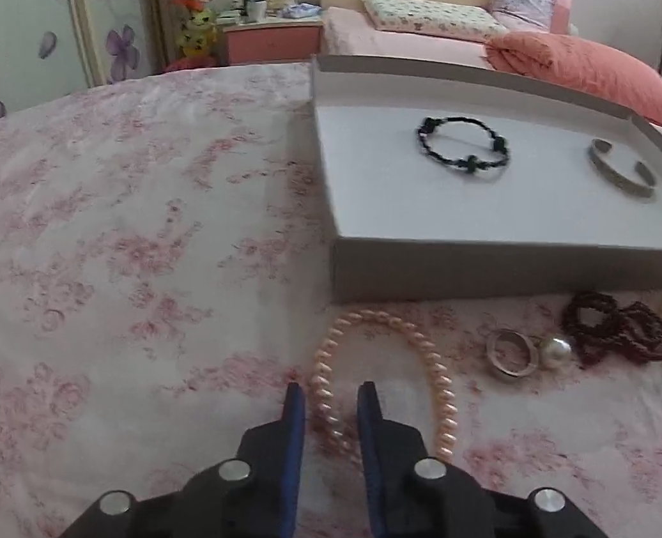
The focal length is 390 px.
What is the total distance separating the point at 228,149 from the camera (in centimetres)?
23.0

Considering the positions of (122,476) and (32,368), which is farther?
(32,368)

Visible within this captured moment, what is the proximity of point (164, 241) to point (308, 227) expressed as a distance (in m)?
0.069

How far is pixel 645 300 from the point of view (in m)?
0.161

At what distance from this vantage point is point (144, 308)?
0.148 m

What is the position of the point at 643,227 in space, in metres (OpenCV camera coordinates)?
(0.212, -0.033, 0.203)

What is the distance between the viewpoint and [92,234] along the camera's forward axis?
178mm

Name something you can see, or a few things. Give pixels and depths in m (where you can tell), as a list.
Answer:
- orange quilt [582,62]: 0.928 m
- nightstand [269,37]: 1.603 m
- pink floral cloth [77,267]: 0.163 m
- grey tray [524,267]: 0.141 m
- pink pearl bracelet [429,356]
- metal cuff [623,174]: 0.249 m

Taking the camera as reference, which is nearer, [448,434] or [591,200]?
[448,434]

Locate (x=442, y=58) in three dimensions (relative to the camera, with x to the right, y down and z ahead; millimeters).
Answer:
(411, -792, 1275)

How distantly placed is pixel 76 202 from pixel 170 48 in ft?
6.933

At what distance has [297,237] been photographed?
0.584 ft

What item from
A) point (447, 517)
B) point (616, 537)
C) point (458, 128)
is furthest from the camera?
point (458, 128)

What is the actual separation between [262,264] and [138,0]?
202.5cm

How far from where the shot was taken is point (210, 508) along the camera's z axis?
61 millimetres

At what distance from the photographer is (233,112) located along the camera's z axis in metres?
0.267

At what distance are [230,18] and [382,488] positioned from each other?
198.1cm

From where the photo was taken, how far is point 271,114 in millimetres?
265
